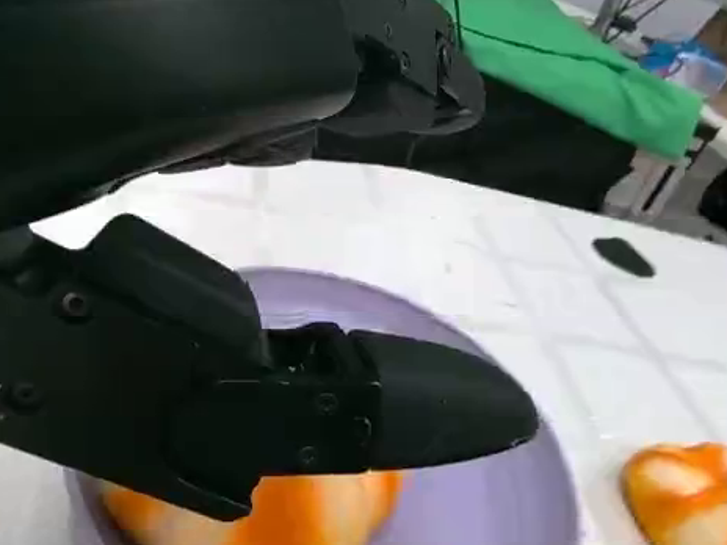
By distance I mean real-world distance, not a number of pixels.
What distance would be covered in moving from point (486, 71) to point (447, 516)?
548 millimetres

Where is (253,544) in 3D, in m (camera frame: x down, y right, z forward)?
(0.078, -0.032, 0.176)

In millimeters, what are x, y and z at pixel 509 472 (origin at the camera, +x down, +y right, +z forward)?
(87, 64, 268)

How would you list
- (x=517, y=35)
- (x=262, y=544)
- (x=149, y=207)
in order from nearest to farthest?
(x=262, y=544)
(x=149, y=207)
(x=517, y=35)

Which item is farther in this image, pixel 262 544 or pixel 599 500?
pixel 599 500

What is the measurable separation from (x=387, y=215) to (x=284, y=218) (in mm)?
86

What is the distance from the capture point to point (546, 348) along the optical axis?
378mm

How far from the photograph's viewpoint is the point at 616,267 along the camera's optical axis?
20.29 inches

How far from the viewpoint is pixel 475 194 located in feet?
1.804

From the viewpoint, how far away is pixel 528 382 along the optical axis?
0.342m

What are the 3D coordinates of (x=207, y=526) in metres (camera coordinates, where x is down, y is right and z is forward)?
(0.073, -0.044, 0.175)

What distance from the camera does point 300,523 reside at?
0.594 feet

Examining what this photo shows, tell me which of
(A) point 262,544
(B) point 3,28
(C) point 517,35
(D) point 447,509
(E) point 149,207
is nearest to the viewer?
(B) point 3,28

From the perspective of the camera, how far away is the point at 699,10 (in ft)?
5.753

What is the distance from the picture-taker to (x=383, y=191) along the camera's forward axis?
1.616 ft

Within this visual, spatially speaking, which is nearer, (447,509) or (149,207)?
(447,509)

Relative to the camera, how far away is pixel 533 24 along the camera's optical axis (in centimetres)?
84.2

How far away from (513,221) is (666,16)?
1604 millimetres

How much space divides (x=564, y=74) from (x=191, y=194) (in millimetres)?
489

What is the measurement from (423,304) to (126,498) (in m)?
0.223

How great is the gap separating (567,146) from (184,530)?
673mm

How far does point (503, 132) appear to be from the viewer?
2.358ft
